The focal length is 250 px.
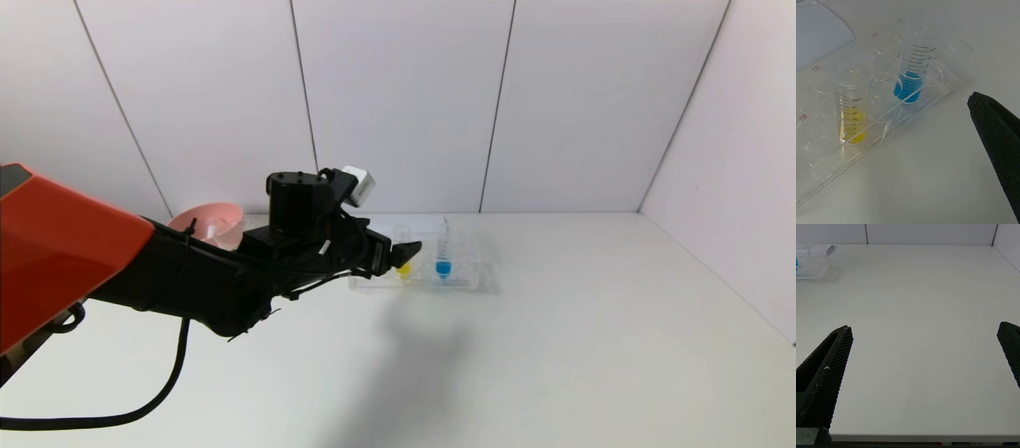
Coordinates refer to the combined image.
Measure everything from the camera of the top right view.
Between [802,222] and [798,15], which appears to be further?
[798,15]

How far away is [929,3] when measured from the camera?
1.358ft

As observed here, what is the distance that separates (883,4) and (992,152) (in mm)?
345

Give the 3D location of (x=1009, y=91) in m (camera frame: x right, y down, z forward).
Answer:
(0.127, -0.027, 0.349)

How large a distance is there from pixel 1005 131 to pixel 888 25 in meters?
0.306

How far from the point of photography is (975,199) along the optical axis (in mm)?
264

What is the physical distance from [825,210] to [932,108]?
16.8cm

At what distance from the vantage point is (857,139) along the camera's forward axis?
0.224 m

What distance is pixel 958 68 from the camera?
351 millimetres

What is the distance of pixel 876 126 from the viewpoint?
27.5cm

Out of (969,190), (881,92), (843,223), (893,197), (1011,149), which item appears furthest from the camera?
(881,92)

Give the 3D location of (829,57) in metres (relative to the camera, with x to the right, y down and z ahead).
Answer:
(-0.104, -0.072, 0.311)

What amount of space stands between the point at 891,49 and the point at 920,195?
193mm

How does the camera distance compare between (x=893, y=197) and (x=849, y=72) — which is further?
(x=893, y=197)

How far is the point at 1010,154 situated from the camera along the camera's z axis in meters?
0.098

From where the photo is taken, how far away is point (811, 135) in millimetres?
249

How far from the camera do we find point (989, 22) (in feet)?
1.367
